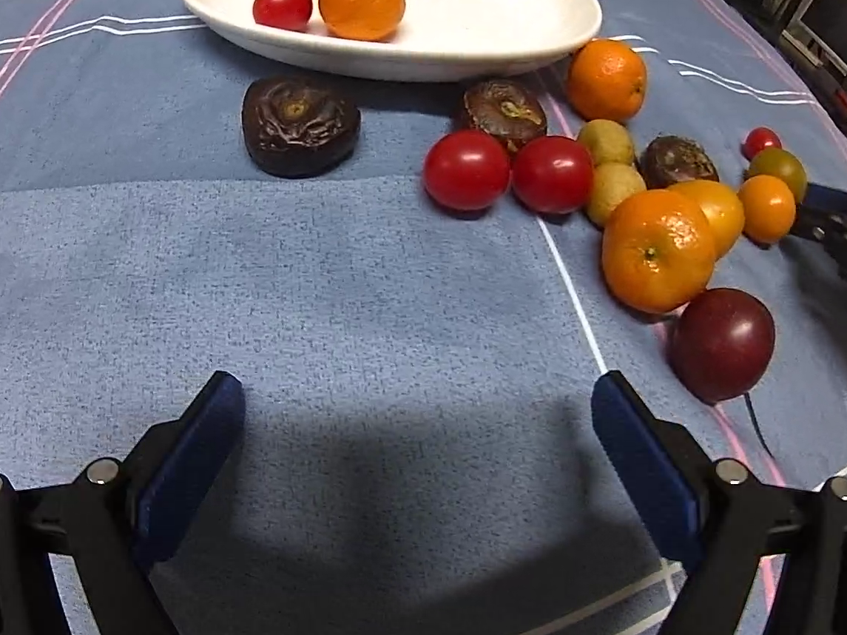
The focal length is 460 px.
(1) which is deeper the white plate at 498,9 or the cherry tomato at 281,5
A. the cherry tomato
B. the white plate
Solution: B
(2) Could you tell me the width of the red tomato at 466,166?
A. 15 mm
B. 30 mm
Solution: B
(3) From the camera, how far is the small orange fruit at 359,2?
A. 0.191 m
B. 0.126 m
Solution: A
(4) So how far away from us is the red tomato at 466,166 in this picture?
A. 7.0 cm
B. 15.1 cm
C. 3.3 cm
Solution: B
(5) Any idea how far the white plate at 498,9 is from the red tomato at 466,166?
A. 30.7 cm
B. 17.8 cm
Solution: B
